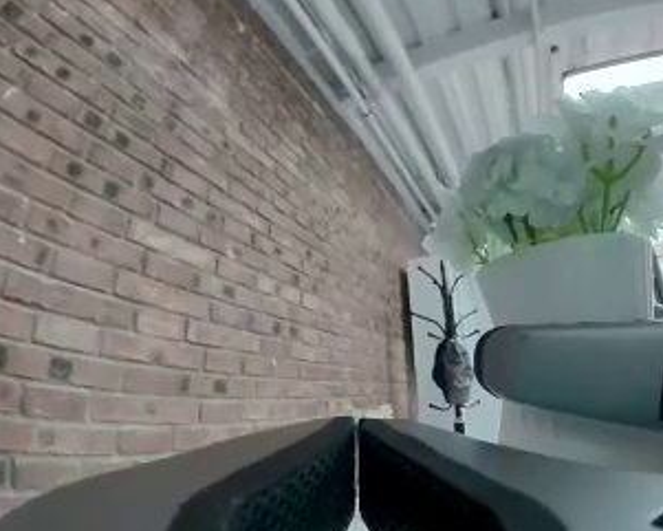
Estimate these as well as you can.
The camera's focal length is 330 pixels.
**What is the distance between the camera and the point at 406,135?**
Around 1.78 metres

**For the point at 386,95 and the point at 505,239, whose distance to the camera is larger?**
The point at 386,95

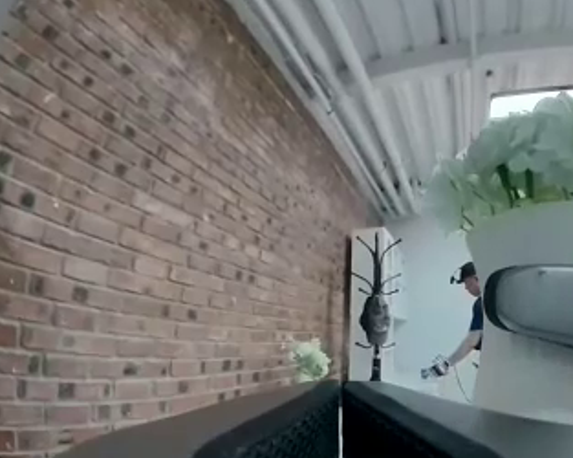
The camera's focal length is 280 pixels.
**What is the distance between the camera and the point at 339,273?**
Around 1.95 metres

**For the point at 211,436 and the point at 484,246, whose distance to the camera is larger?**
The point at 484,246

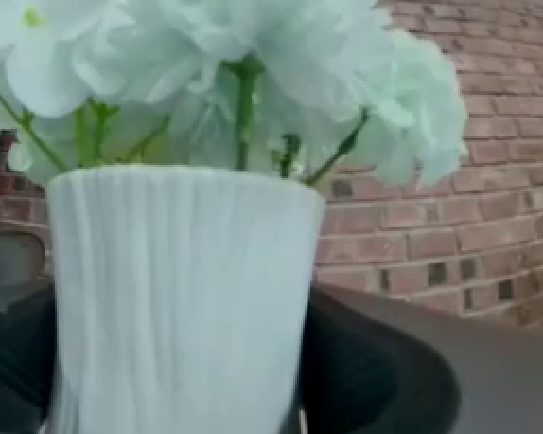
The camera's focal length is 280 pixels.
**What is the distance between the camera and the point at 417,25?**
Around 0.64 metres

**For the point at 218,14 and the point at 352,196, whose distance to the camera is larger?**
The point at 352,196

